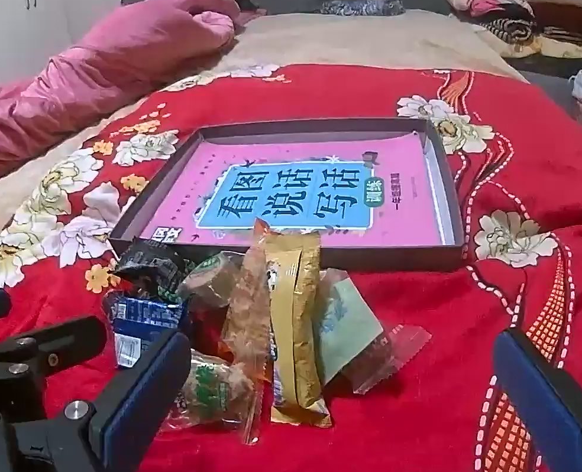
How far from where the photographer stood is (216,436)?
196 mm

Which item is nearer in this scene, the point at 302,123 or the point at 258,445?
the point at 258,445

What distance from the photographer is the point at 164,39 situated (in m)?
0.79

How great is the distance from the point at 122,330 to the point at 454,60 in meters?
0.88

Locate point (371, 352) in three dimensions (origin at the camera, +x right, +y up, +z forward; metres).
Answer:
(0.042, -0.064, 0.188)

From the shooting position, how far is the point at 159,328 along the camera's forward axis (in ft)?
0.74

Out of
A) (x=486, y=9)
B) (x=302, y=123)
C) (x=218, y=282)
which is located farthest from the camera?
(x=486, y=9)

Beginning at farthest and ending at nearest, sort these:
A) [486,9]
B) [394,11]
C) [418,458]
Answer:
[394,11]
[486,9]
[418,458]

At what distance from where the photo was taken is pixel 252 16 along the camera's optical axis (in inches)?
70.13

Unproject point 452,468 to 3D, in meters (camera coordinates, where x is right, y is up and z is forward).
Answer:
(0.084, -0.131, 0.157)

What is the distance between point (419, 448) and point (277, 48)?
1086 mm

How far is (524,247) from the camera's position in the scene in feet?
0.91

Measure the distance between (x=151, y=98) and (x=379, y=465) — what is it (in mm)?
747

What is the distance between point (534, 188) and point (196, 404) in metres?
0.34

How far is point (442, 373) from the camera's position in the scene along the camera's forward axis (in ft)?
0.65

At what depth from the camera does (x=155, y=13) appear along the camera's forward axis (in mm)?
772

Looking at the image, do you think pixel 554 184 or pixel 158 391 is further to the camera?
pixel 554 184

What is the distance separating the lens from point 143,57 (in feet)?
2.54

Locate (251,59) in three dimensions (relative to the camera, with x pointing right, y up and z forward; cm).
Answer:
(-12.0, 47.7, 90.7)

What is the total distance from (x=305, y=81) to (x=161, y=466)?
25.54 inches

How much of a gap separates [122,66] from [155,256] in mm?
715

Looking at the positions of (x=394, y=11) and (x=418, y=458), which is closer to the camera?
(x=418, y=458)

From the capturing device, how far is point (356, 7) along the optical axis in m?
1.57
